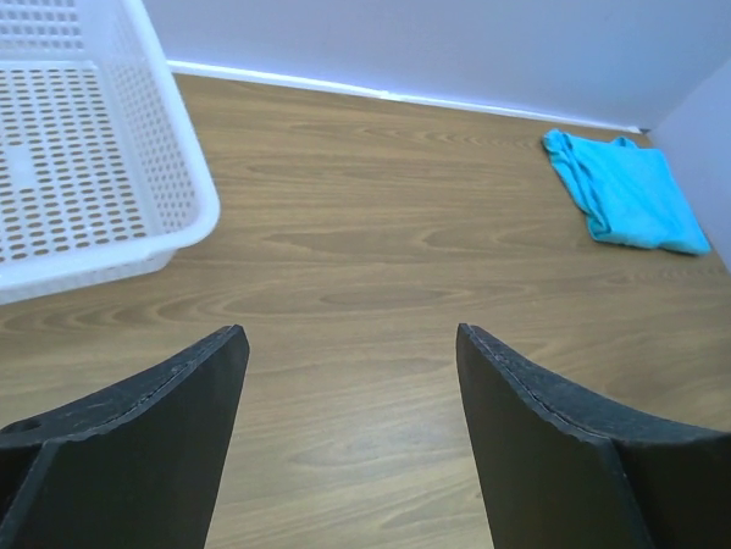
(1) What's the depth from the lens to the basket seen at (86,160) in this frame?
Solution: ~46.1 cm.
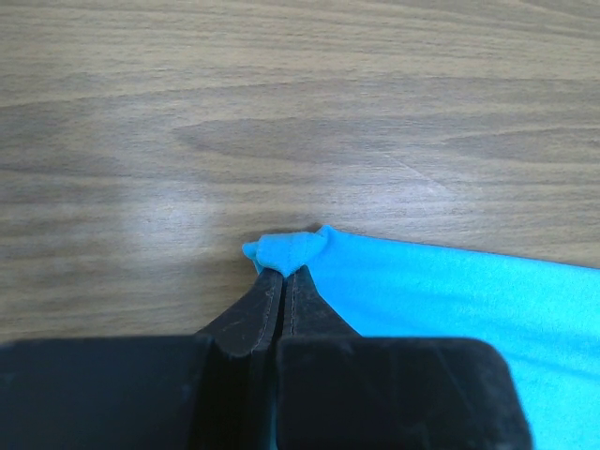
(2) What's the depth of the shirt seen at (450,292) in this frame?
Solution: ~16.3 cm.
